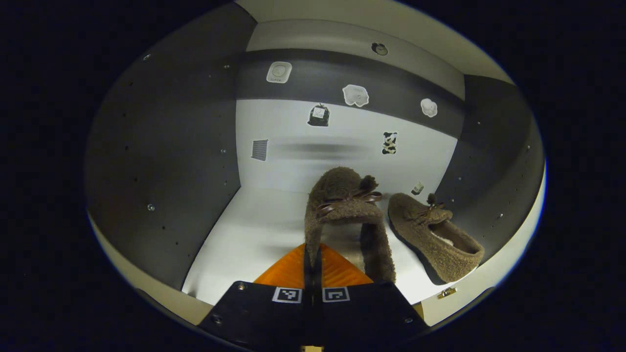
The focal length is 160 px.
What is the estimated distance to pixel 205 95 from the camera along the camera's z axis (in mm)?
132

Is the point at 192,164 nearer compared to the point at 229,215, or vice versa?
the point at 192,164

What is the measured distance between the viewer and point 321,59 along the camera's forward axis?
0.580 ft

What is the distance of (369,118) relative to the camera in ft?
0.784

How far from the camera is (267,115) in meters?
0.232

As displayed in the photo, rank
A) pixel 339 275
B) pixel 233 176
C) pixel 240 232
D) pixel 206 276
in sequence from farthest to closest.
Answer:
pixel 233 176
pixel 240 232
pixel 206 276
pixel 339 275

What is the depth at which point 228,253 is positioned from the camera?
0.560 feet

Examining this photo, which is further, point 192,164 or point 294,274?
point 192,164

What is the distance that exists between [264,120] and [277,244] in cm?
22.5

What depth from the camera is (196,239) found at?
0.518 feet

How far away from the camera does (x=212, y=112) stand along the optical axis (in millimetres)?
162

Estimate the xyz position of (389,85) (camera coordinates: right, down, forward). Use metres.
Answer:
(0.130, -0.182, 0.200)

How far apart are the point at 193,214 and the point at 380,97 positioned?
35.0cm

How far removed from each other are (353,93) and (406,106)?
107 millimetres

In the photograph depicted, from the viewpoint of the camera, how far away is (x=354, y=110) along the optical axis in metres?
0.231

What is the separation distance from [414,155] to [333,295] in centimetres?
32.8

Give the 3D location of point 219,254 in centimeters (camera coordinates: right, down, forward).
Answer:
(-13.2, 12.1, 16.6)

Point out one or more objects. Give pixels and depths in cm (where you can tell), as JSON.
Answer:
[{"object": "fuzzy brown shoe", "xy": [342, 203]}, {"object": "white cabinet floor", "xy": [244, 234], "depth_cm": 21.0}]
